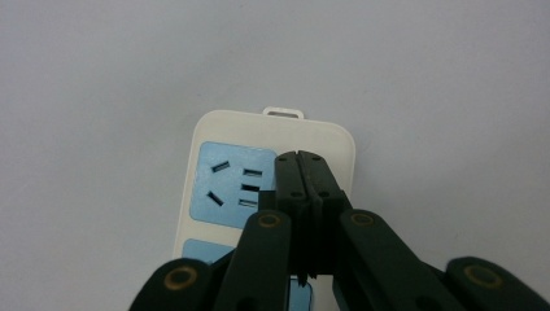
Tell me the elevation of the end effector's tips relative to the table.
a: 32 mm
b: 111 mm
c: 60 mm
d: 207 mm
a
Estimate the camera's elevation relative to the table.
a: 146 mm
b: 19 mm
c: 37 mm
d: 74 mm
a
